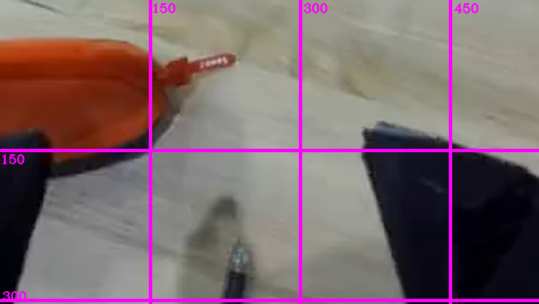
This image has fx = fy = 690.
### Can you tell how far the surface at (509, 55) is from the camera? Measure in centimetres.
~46.1 cm

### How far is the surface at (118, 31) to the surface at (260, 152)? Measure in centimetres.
~12.8 cm

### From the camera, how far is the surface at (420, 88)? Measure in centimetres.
~45.8 cm

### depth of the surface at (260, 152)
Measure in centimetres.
~45.1 cm

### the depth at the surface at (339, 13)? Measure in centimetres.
~46.6 cm

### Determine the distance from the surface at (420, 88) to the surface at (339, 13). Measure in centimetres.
~7.2 cm

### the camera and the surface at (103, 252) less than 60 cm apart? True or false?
true

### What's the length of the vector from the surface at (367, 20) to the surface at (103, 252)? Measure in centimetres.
~23.1 cm

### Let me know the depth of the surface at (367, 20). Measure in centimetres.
~46.5 cm

